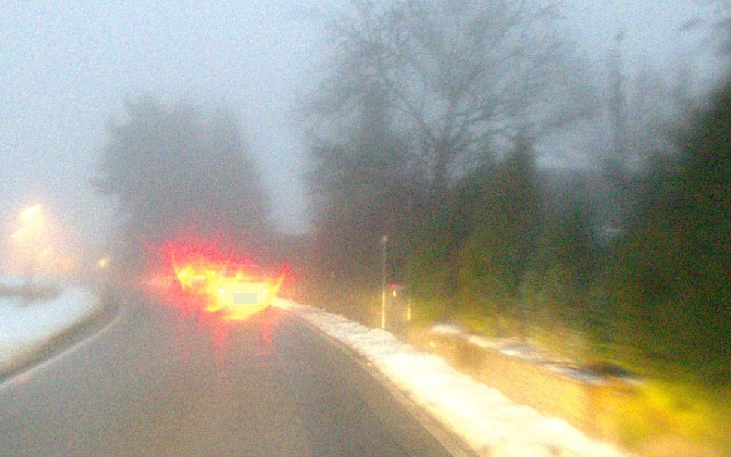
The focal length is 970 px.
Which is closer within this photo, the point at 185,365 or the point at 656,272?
the point at 656,272

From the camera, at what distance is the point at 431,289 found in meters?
16.0

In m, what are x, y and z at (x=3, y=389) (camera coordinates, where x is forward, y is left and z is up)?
(11.58, 4.44, -1.87)

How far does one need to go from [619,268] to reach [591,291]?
2578 millimetres

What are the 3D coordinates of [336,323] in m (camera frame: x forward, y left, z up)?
(23.30, 0.71, -2.17)

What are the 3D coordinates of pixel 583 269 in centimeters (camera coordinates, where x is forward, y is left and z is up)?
(978, -217, -39)

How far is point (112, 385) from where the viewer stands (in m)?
12.0

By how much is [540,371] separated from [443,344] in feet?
16.5

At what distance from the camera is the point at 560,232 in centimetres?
987

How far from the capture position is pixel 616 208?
35.2 ft

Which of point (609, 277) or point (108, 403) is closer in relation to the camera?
point (609, 277)

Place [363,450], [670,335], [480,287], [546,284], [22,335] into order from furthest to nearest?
[22,335]
[480,287]
[546,284]
[363,450]
[670,335]

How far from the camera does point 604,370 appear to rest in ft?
30.7

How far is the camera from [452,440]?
8748 millimetres

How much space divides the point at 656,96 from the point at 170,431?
6033 mm

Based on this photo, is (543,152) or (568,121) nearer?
(568,121)

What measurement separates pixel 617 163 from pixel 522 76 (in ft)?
63.7

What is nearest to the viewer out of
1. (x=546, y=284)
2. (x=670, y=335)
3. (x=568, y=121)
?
(x=670, y=335)

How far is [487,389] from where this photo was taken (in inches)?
440

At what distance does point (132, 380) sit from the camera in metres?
12.6

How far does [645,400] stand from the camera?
7222 millimetres

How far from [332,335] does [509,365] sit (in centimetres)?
1030

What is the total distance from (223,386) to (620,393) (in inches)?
238
